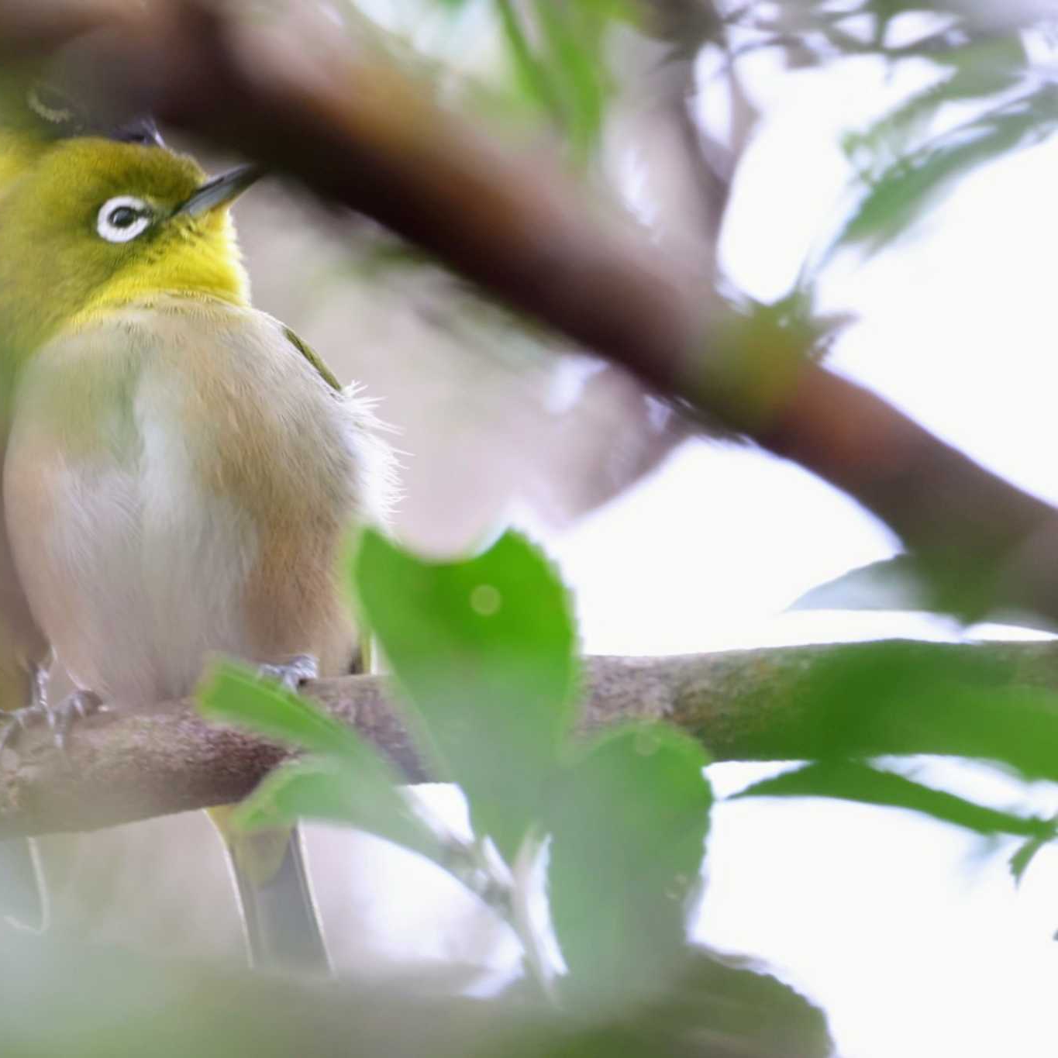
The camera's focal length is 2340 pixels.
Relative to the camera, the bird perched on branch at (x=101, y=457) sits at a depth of 26.6 centimetres.
